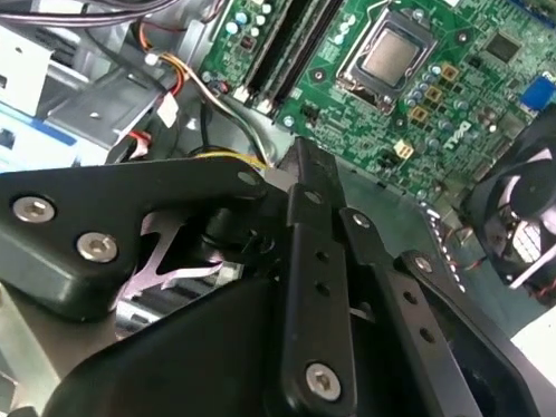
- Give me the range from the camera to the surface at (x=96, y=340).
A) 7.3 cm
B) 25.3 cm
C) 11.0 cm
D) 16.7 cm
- A) 7.3 cm
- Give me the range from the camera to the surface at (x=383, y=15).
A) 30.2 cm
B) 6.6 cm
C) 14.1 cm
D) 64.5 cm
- A) 30.2 cm
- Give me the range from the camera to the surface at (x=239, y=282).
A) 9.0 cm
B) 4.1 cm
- A) 9.0 cm
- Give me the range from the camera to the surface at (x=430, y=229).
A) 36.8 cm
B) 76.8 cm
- A) 36.8 cm
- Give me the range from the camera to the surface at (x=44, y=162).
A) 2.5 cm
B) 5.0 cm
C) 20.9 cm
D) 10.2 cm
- C) 20.9 cm
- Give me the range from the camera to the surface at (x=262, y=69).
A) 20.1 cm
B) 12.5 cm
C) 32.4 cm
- C) 32.4 cm
